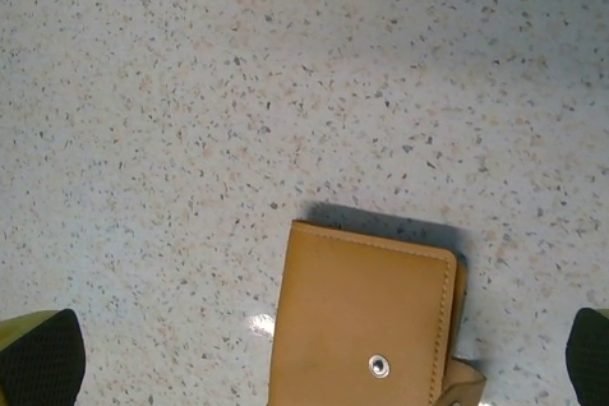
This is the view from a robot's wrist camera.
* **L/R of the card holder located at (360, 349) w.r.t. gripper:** right
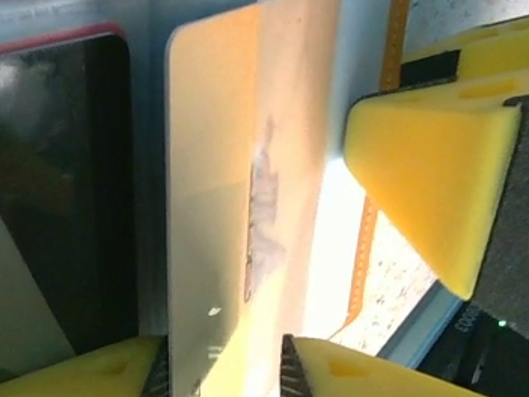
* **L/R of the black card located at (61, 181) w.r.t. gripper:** left
